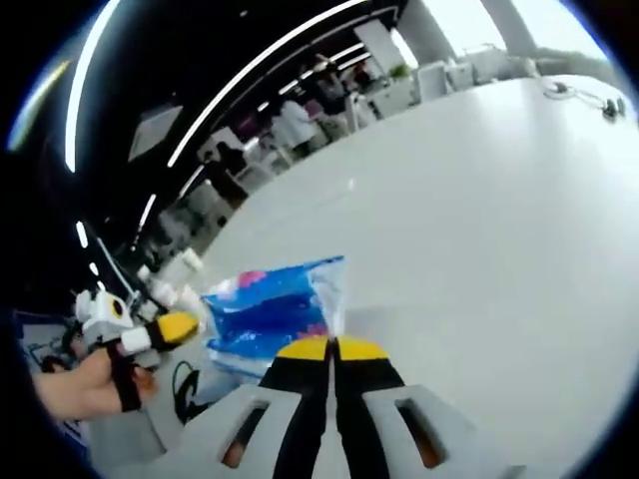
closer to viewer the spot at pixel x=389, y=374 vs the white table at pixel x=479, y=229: spot at pixel x=389, y=374
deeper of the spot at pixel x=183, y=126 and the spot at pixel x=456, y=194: spot at pixel x=183, y=126
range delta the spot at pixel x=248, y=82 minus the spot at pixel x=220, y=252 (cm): 254.1
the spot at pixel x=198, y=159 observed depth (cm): 383.6
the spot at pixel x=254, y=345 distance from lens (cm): 14.9
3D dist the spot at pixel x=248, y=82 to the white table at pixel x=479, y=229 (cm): 490.3
